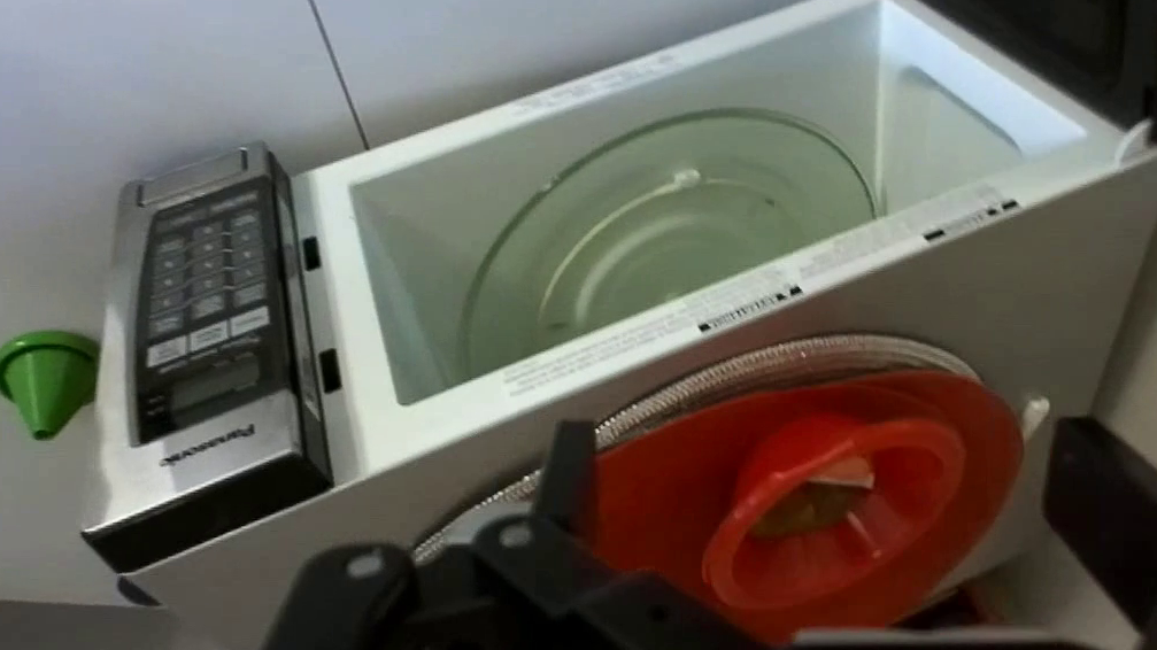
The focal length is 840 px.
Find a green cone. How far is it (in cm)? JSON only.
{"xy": [44, 363], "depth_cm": 58.4}
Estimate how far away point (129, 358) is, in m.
0.410
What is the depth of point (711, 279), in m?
0.702
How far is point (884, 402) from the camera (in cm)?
46.1
